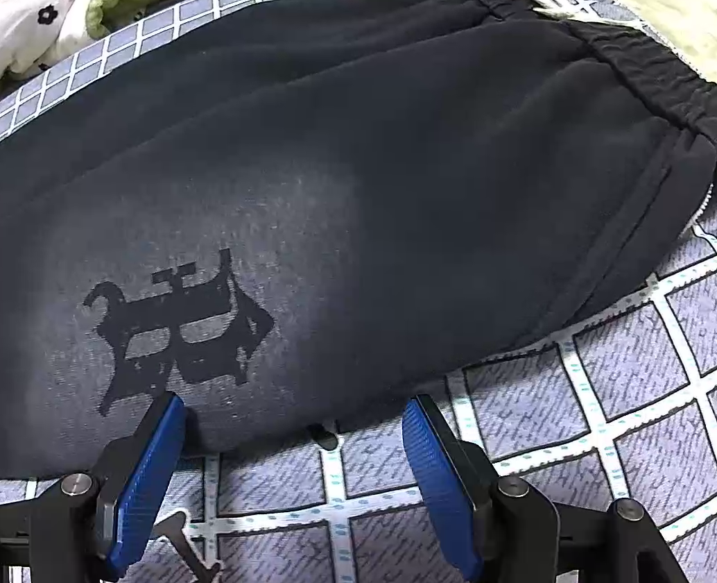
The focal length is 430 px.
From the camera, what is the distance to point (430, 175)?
145 millimetres

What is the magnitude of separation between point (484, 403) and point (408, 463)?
0.096ft

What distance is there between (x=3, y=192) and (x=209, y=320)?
10.28 inches

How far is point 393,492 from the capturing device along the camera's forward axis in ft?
0.37

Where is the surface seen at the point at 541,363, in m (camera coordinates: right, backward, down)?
(0.060, -0.129, 0.023)

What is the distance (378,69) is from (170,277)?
0.413 ft

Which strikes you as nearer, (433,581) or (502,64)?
(433,581)

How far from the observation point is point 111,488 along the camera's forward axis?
0.212ft

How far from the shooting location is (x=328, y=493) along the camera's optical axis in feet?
0.38

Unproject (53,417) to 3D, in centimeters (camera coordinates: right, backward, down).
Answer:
(-10.9, -12.1, 4.7)

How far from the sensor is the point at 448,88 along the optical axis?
0.530 ft

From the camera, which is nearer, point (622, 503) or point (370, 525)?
point (622, 503)

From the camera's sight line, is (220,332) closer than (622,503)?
No

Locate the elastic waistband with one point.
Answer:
[686,96]

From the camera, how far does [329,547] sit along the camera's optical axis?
0.349ft

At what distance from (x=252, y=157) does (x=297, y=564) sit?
0.15 meters

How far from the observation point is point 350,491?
0.12m

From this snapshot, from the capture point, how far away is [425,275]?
0.420 ft
